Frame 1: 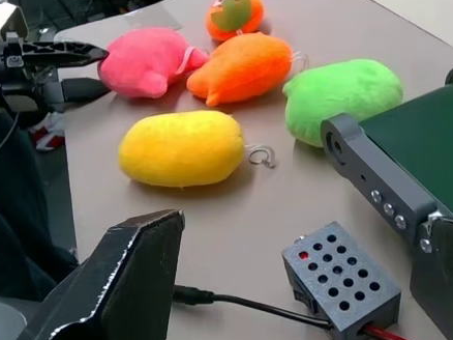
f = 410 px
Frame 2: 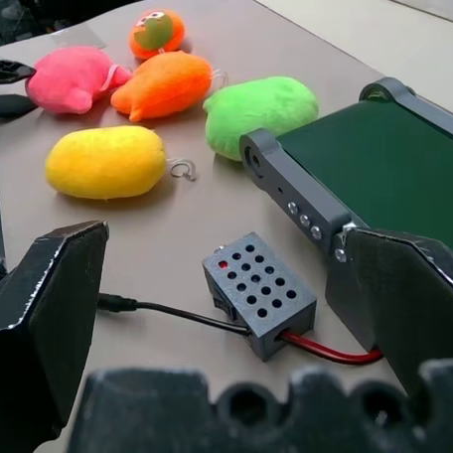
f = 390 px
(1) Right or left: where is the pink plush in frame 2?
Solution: Left
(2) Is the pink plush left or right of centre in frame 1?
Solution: Left
